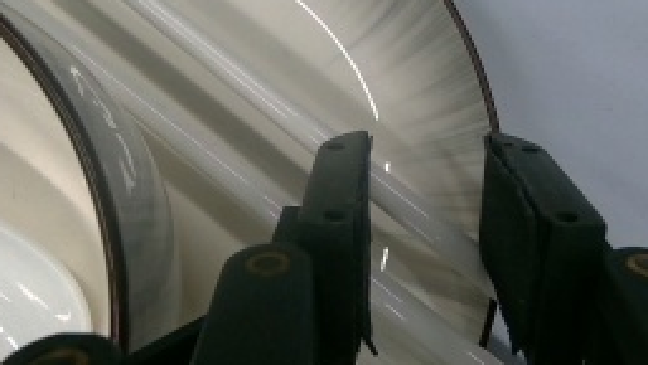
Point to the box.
not in view
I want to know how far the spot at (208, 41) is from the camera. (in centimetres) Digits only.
13.9
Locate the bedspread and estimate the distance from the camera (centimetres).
no bedspread in view
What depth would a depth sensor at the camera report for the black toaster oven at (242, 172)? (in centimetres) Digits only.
no black toaster oven in view
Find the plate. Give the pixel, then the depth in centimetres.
(351, 21), 13.1 cm
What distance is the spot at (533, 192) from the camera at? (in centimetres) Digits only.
7.8
